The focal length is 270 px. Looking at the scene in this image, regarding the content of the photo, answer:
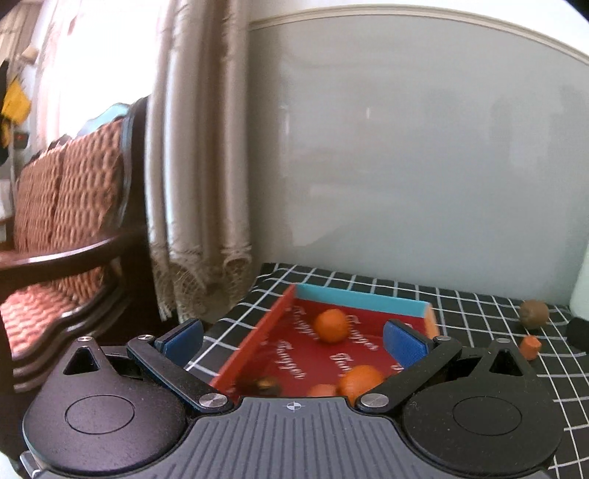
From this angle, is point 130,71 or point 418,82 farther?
point 130,71

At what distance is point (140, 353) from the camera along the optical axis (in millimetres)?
78

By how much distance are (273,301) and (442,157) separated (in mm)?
377

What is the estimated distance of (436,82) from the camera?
374 mm

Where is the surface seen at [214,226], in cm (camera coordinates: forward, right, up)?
(55.6, -16.8, 6.1)

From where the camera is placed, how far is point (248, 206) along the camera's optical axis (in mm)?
549

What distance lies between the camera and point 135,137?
0.51 metres

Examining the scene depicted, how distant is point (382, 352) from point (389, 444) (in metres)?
0.27

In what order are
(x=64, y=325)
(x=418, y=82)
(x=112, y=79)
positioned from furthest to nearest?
(x=112, y=79)
(x=64, y=325)
(x=418, y=82)

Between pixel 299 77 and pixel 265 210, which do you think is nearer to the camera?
pixel 299 77

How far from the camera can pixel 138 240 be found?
53.5 cm

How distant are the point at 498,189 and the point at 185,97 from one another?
0.59 metres

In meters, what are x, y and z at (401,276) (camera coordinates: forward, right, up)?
(0.501, 0.203, -0.041)

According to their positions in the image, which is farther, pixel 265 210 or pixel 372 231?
pixel 265 210

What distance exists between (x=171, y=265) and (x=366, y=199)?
39.0 centimetres

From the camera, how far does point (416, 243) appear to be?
0.47 m

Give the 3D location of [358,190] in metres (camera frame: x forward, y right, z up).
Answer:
(0.492, 0.117, 0.119)

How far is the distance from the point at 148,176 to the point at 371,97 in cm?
43.9

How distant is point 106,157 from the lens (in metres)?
0.54

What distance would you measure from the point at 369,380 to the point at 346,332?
0.331ft

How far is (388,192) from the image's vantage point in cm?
47.1

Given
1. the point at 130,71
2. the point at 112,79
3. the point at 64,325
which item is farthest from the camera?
the point at 112,79

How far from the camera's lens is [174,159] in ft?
1.43
